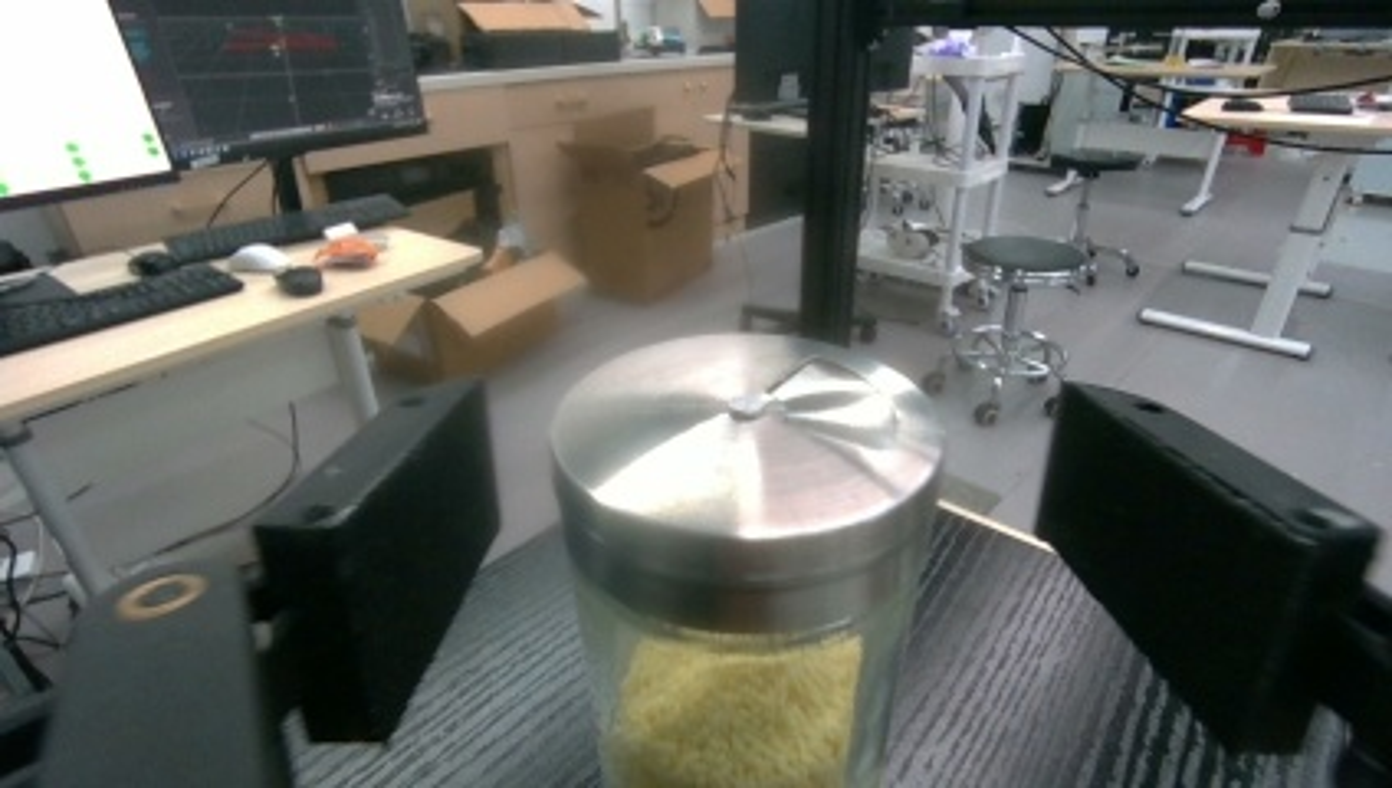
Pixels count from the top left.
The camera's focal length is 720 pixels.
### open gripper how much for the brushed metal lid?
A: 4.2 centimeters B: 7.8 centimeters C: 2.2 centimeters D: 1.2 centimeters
A

